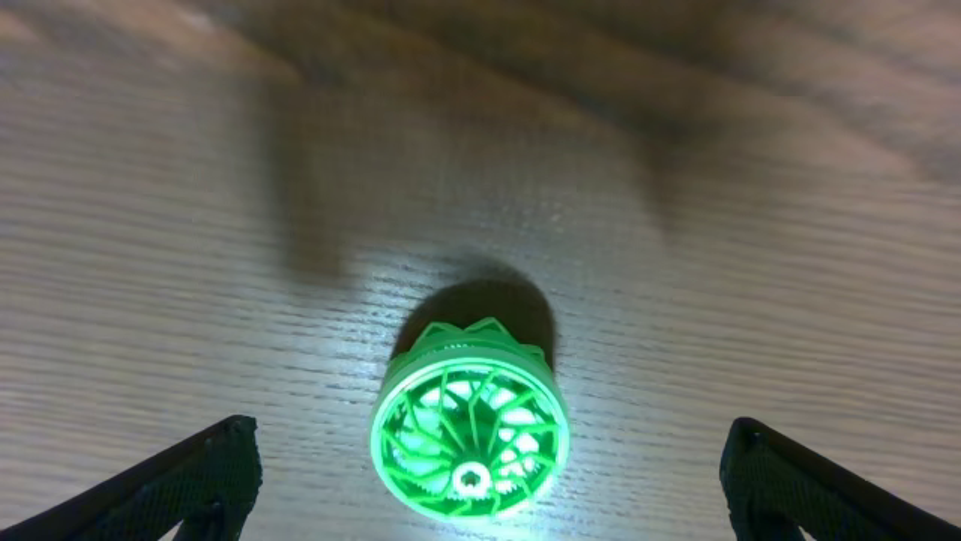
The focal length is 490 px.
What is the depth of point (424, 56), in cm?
11.6
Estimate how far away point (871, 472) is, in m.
0.162
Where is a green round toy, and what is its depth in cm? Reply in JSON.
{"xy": [469, 426], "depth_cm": 11.8}
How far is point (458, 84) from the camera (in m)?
0.118
